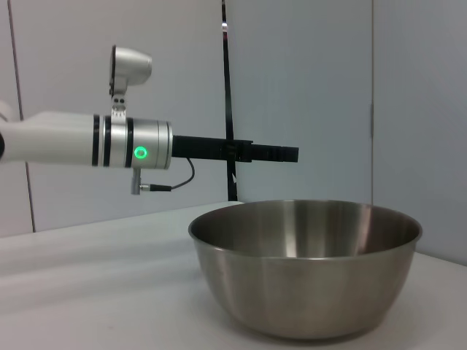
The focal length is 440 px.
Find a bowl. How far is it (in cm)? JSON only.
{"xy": [306, 269], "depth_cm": 34.7}
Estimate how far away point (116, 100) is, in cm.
48.7
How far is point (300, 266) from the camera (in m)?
0.347
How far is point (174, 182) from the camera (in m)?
0.916
